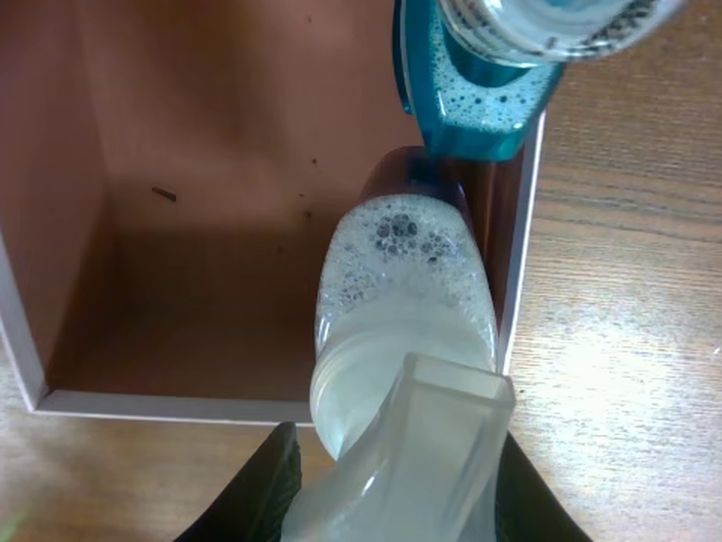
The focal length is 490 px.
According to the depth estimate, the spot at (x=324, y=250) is 10 inches from the camera.
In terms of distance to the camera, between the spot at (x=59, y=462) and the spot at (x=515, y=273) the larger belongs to the spot at (x=59, y=462).
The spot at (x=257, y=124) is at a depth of 9 inches.
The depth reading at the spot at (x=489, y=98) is 4 inches.
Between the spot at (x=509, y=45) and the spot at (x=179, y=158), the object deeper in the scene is the spot at (x=179, y=158).
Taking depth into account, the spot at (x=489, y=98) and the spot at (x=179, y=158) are 7 inches apart.
